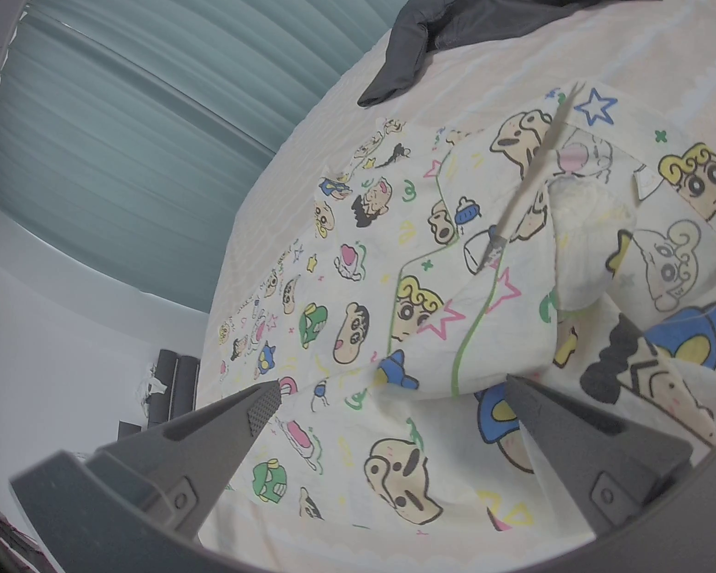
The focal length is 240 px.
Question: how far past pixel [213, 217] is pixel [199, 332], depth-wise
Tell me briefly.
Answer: Pixel [199, 332] sits 46.7 cm further back.

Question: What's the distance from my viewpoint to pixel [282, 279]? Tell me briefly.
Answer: I'd estimate 34.6 cm.

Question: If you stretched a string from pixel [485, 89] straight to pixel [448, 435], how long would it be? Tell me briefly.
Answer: Somewhere around 29.5 cm.

